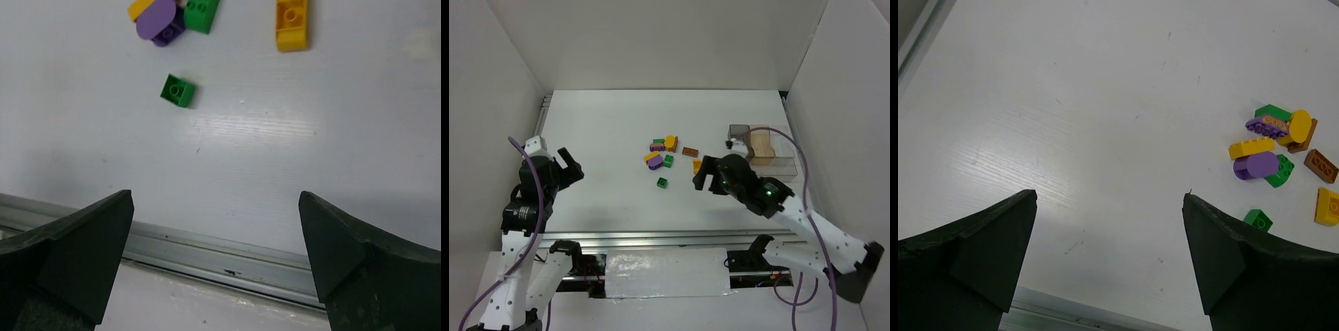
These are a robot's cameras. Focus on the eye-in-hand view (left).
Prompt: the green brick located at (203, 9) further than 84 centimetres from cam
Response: Nope.

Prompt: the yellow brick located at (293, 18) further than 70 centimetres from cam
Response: Nope.

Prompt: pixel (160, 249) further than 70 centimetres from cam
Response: Nope.

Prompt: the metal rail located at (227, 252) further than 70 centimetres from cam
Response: Nope.

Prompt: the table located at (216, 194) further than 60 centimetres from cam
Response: Nope.

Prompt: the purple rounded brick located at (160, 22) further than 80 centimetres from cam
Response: Nope.

